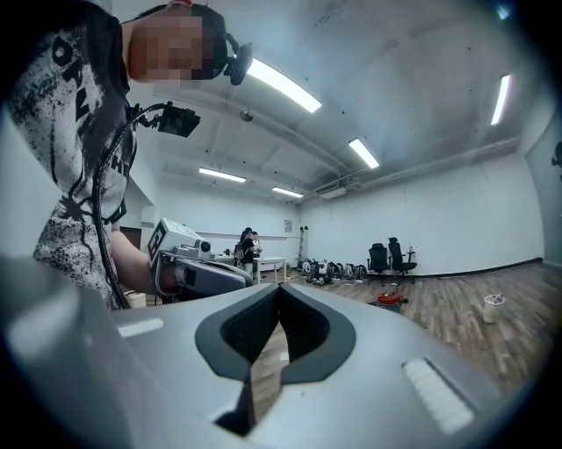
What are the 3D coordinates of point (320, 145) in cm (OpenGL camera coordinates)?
(103.9, 198.3, -318.1)

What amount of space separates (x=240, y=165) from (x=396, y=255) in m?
5.112

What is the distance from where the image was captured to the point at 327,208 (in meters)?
5.382

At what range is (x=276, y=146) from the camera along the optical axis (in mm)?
3198

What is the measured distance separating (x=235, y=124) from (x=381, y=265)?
16.623ft

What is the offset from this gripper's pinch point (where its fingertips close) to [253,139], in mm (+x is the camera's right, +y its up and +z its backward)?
(-694, 2018, -2833)

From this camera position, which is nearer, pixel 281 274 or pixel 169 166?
pixel 169 166

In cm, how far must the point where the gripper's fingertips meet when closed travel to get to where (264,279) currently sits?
446.3

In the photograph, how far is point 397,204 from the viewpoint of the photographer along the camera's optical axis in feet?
10.624

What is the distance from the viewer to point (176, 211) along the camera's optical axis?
358.5cm

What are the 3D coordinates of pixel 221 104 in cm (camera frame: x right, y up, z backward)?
(-113.5, 217.4, -190.8)

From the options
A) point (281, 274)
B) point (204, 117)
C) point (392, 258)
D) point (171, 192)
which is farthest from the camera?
point (281, 274)

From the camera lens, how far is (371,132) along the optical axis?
2.627 meters

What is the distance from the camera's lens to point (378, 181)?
3310mm

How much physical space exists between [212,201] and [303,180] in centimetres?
340.9

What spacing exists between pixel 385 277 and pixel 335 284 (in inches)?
63.52

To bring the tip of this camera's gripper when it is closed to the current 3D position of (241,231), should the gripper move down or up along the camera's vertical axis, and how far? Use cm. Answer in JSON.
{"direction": "down", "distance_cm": 37.7}

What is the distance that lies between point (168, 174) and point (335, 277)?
6371 millimetres

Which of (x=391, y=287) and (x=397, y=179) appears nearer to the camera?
(x=391, y=287)

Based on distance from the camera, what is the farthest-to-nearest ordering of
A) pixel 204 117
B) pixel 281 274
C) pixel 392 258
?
pixel 281 274
pixel 392 258
pixel 204 117

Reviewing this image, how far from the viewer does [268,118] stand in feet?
7.446

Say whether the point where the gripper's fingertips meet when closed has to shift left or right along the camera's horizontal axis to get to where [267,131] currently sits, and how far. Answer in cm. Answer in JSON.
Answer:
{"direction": "left", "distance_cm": 30.9}

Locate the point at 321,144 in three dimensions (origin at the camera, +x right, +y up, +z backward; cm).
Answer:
(105.6, 199.4, -315.2)

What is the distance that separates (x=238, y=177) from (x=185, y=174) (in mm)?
1966

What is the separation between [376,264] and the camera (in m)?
3.234

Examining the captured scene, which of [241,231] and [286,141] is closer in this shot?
[286,141]

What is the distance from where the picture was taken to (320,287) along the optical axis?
125.82 inches
